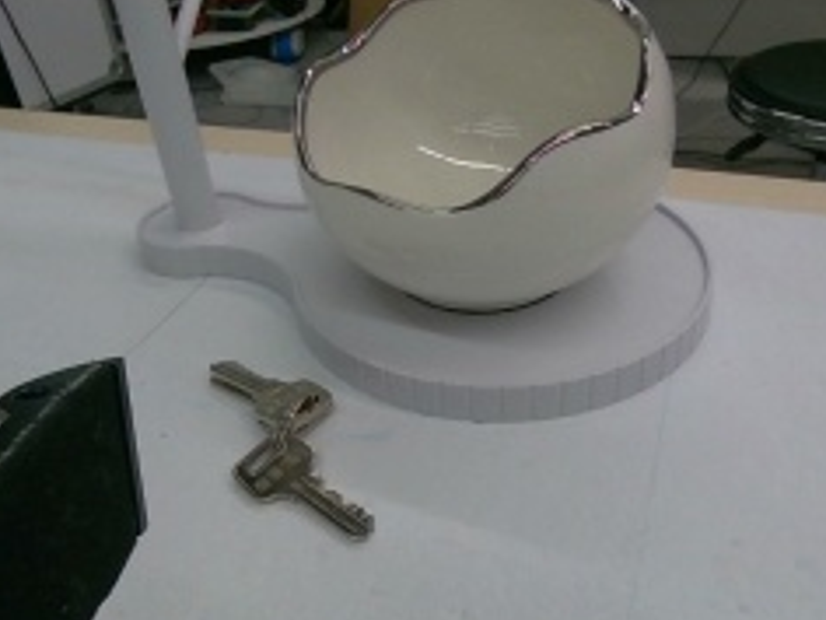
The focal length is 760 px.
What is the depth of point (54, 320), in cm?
32.2
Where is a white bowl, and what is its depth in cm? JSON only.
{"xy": [484, 113], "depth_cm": 32.0}
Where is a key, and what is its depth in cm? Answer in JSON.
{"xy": [274, 471], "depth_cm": 23.9}
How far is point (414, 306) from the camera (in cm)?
29.1
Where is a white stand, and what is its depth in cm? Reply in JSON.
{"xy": [544, 362], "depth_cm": 26.0}
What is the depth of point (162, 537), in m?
0.23
